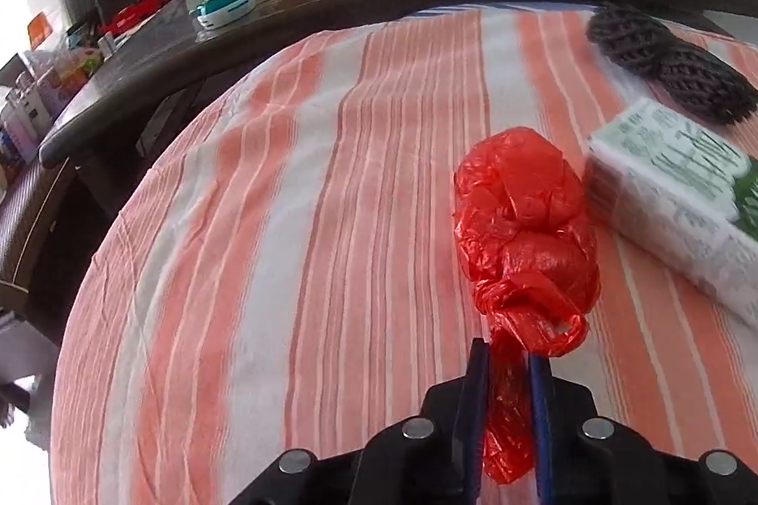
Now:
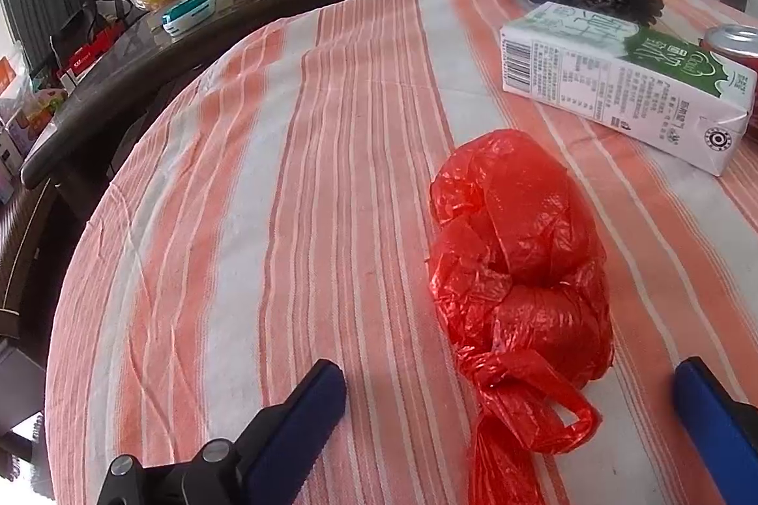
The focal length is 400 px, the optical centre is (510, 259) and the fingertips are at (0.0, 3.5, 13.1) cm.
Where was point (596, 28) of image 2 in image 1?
[703, 155]
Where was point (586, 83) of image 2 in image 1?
[681, 236]
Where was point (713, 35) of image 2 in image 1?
out of view
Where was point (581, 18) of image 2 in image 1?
[684, 134]
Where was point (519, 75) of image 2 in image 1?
[601, 199]
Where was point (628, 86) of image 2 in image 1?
[730, 257]
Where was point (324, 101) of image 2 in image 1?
[361, 176]
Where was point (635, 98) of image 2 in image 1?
[733, 269]
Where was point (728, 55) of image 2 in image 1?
out of view
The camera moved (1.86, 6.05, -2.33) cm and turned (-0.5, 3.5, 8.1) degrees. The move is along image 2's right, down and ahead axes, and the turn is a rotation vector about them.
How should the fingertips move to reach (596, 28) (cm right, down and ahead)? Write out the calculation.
Match in image 1: (703, 155)
Lens distortion: too large to triangulate
Estimated depth ~ 16.7 cm
Right of the camera ~ 4.2 cm
Down from the camera ~ -11.2 cm
Offset = (right, down, depth) - fingertips = (4.2, -11.2, 16.7) - (0.0, 3.5, 13.1) = (4.2, -14.7, 3.6) cm
If I closed now, would that point be between the fingertips? no
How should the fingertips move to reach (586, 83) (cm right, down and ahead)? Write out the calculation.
Match in image 1: (681, 236)
Lens distortion: too large to triangulate
Estimated depth ~ 16.4 cm
Right of the camera ~ 3.4 cm
Down from the camera ~ -7.9 cm
Offset = (right, down, depth) - fingertips = (3.4, -7.9, 16.4) - (0.0, 3.5, 13.1) = (3.4, -11.4, 3.3) cm
If I closed now, would that point be between the fingertips? no
